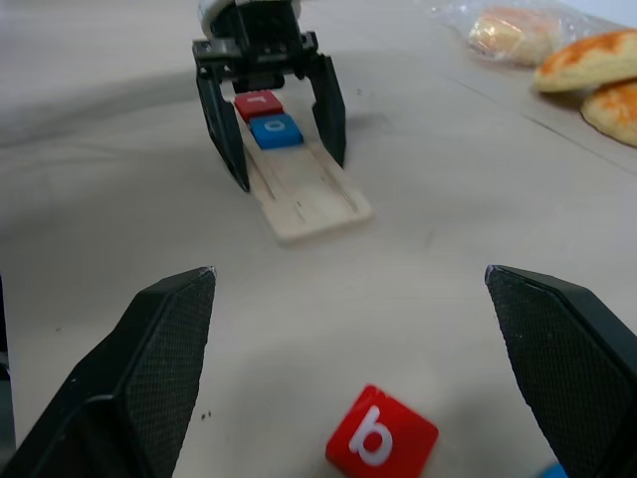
**Question:** Can you estimate how wide the blue block at [273, 131] actually is? Measure in millimeters.
**Answer:** Something like 32 millimeters.

**Question:** What's the distance from my viewpoint to the blue block at [273, 131]? Measure in millimeters.
**Answer:** Maybe 276 millimeters.

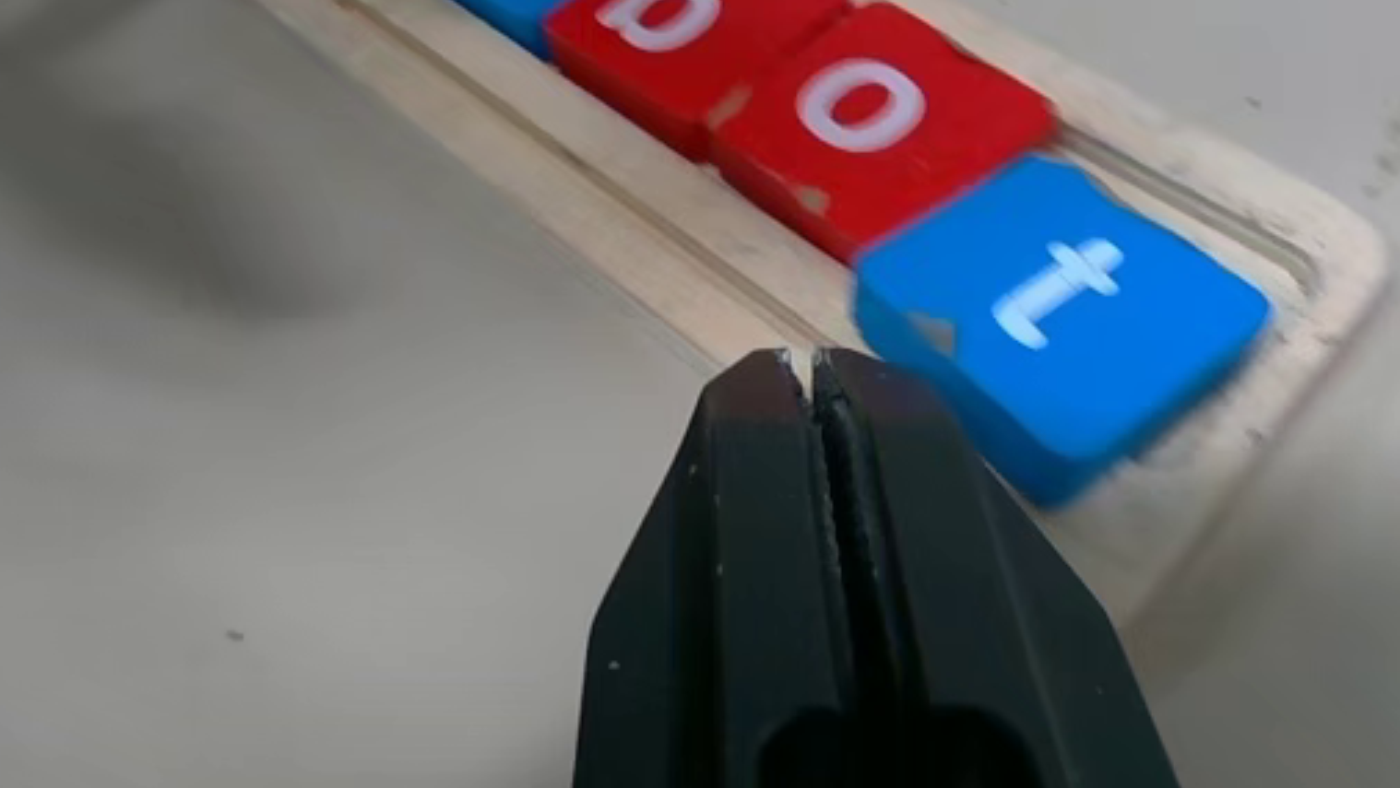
**Question:** Can you estimate how wide the red block at [878, 123] actually is? Measure in millimeters.
**Answer:** Something like 32 millimeters.

**Question:** What's the distance from my viewpoint to the pale wooden tray? Measure in millimeters.
**Answer:** Maybe 138 millimeters.

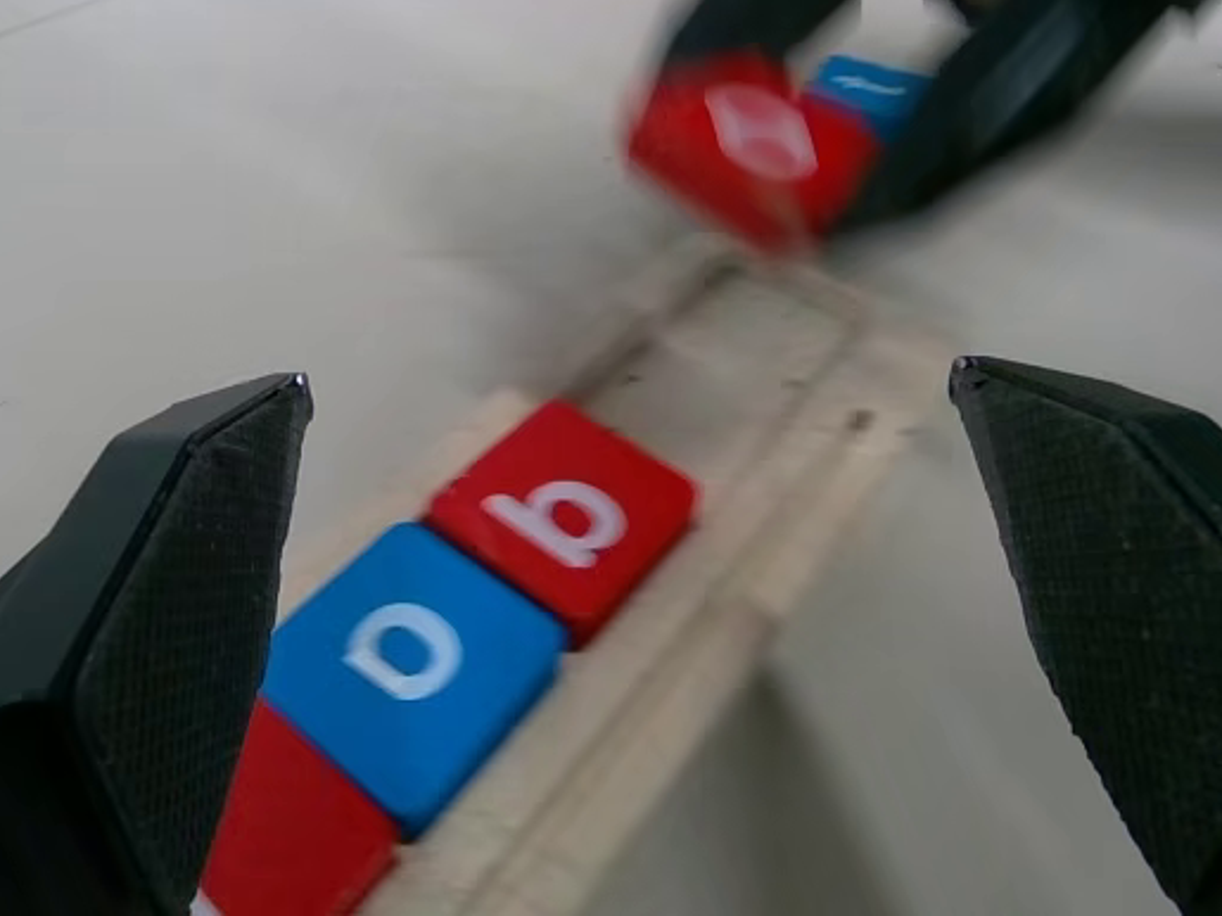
**Question:** What's the distance from my viewpoint to the pale wooden tray? Measure in millimeters.
**Answer:** Maybe 176 millimeters.

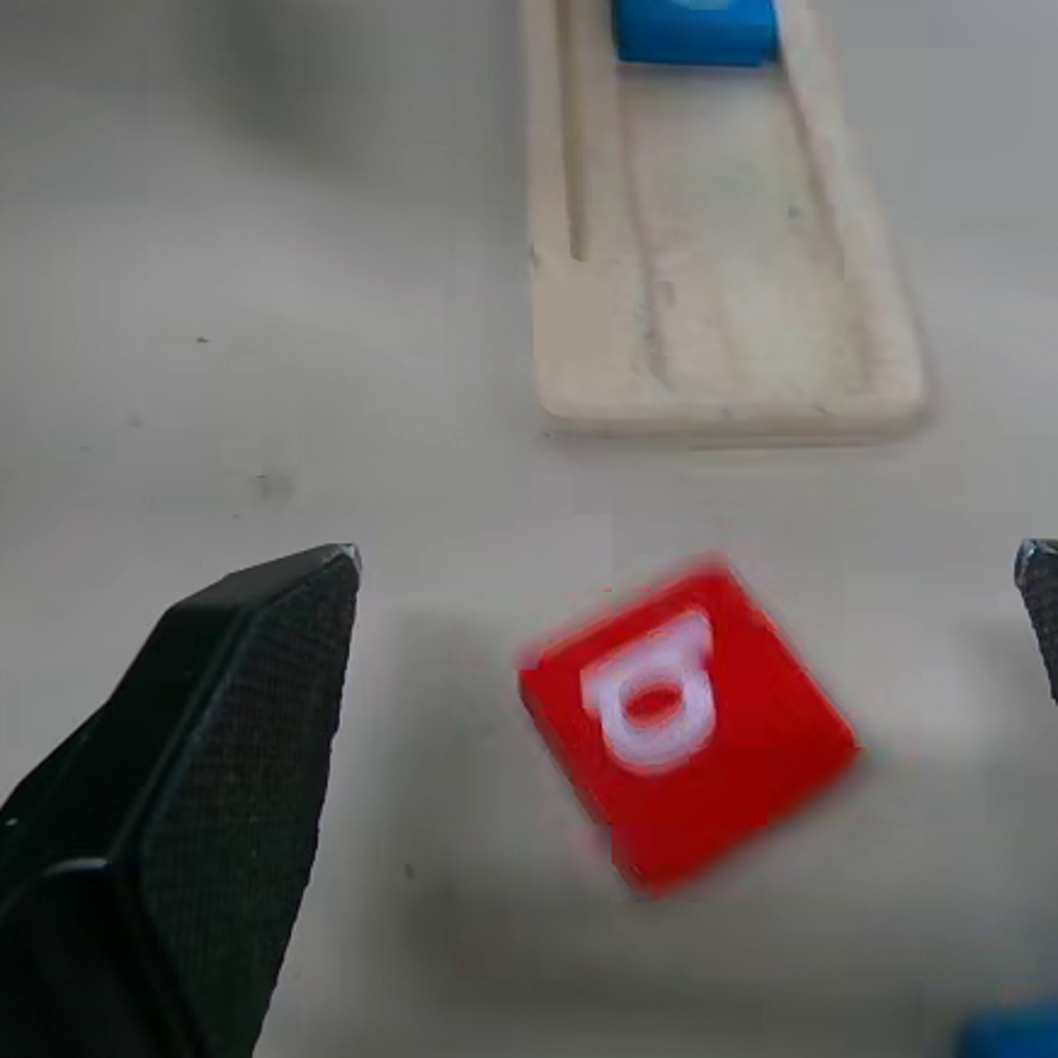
**Question:** What's the distance from my viewpoint to the blue block at [690, 1]? Measure in millimeters.
**Answer:** Maybe 187 millimeters.

